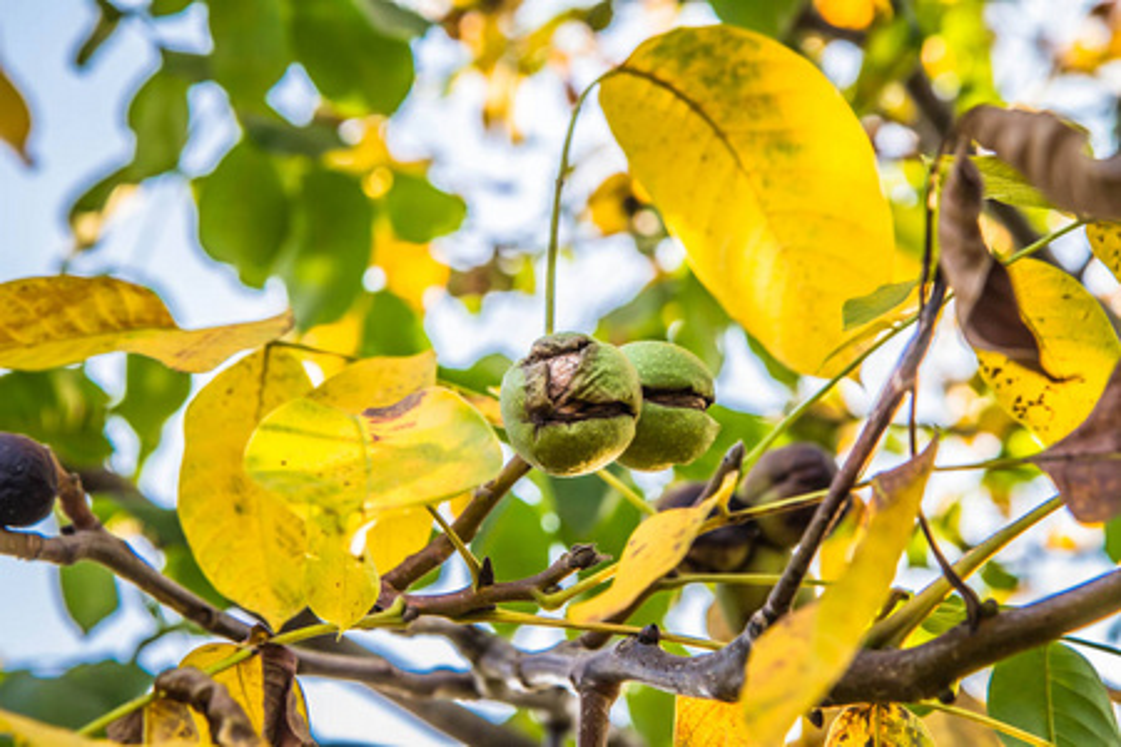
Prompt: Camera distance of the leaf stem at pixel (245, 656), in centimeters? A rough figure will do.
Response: 57 cm

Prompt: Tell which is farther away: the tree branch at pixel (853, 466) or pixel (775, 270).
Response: pixel (775, 270)

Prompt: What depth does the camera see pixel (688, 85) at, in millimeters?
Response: 602 mm

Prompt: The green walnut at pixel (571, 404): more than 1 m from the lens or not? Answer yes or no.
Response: no

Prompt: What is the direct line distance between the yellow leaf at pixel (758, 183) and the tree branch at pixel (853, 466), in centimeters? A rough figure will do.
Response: 15 cm

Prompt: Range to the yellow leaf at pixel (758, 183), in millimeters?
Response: 588 mm

